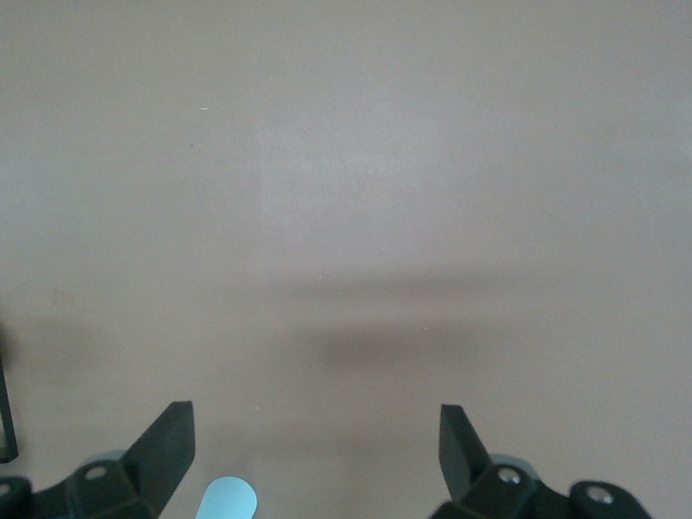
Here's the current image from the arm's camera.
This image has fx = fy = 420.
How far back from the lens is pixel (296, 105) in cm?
Pixel (296, 105) has a depth from the camera of 52.7 centimetres.
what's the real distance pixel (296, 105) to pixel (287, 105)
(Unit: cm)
Taking depth into account, pixel (296, 105) and pixel (287, 105) are 1.2 centimetres apart.
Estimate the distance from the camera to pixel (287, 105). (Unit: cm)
Pixel (287, 105) lies at roughly 52.7 centimetres from the camera.
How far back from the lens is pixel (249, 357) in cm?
The distance from the camera to pixel (249, 357) comes out to 56.8 centimetres.
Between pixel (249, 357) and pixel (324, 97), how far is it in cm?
The direct distance between pixel (324, 97) and pixel (249, 357) works out to 35.5 centimetres.
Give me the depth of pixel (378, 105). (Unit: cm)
Pixel (378, 105) is at a depth of 52.4 centimetres.
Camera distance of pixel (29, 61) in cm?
Pixel (29, 61) lies at roughly 53.1 centimetres from the camera.
